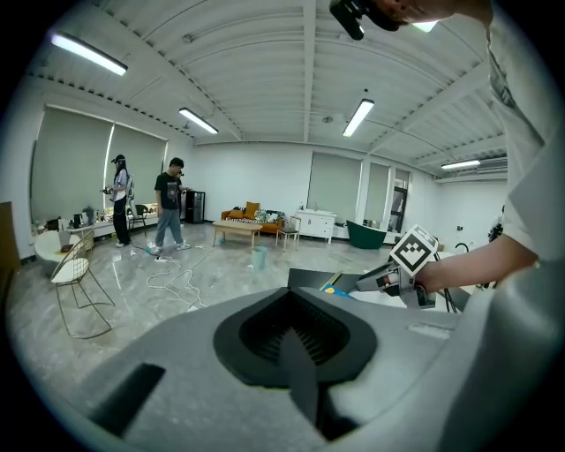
[INFO] the surface at (x=299, y=108) z-depth: 7.0ft.
[INFO] direct distance the surface at (x=320, y=109)–the surface at (x=222, y=139): 10.0ft.
[INFO] distance camera to the surface at (x=222, y=139): 11.7ft.
